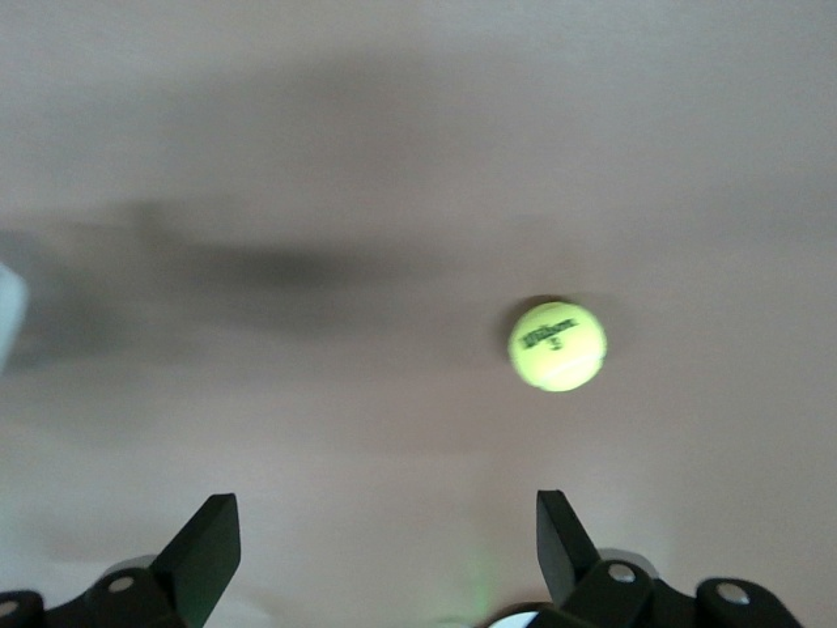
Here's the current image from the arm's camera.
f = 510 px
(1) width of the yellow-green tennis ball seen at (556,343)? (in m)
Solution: 0.070
